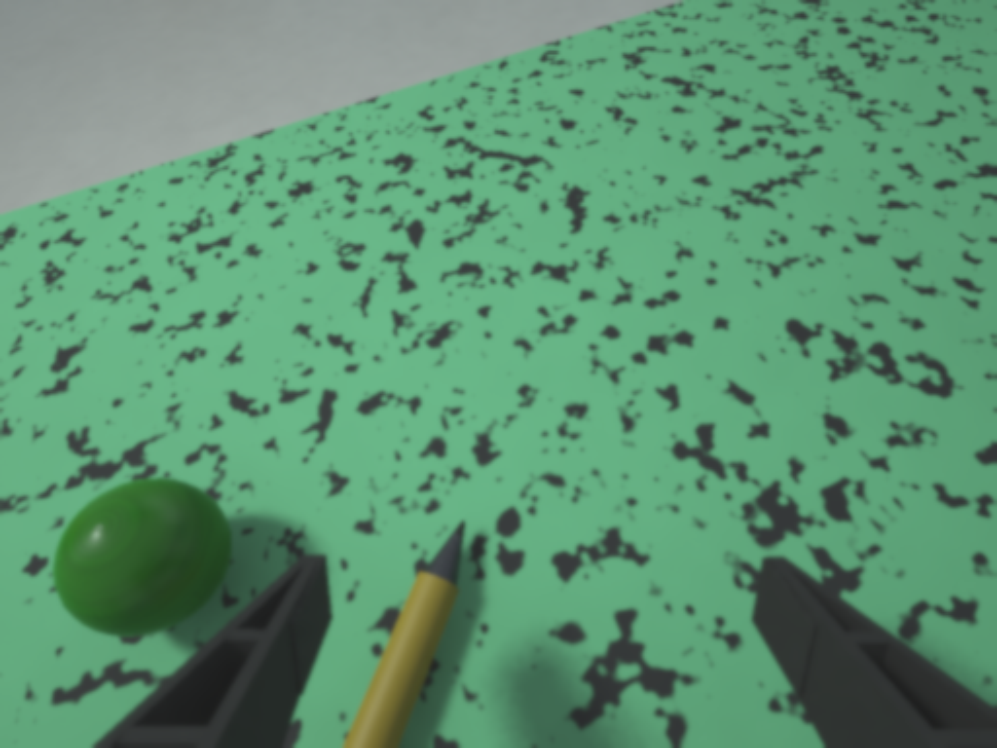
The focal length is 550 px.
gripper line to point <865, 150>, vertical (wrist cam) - up: 9.4 centimeters
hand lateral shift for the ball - left: 9.2 centimeters
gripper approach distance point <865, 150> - 17.2 centimeters
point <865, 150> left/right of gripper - right
